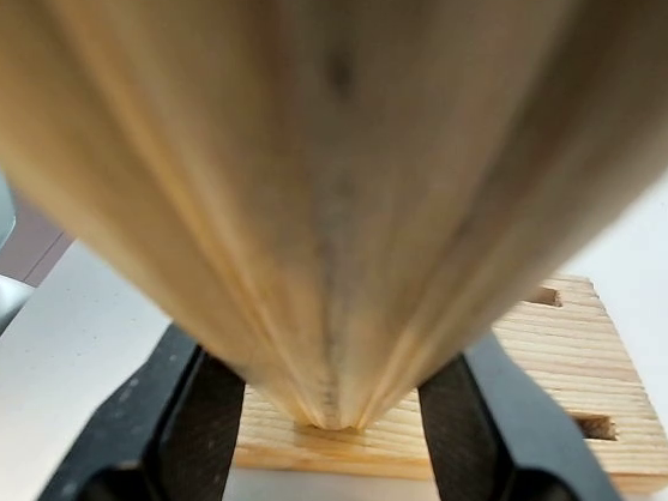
Prompt: From where this photo was taken, how far away is point (82, 306)?
Response: Approx. 21.4cm

Prompt: Okay, point (212, 390) versus point (284, 62): which one's closer to the camera?
Response: Point (284, 62)

Prompt: Give me the depth of point (124, 4).
Response: Approx. 3.1cm

Prompt: What distance is point (445, 120) from the camera at?
Response: Approx. 3.5cm

Prompt: Find the depth of point (40, 148).
Response: Approx. 3.8cm

Prompt: What's the distance to point (566, 164) from the camera position?
Response: Approx. 3.8cm

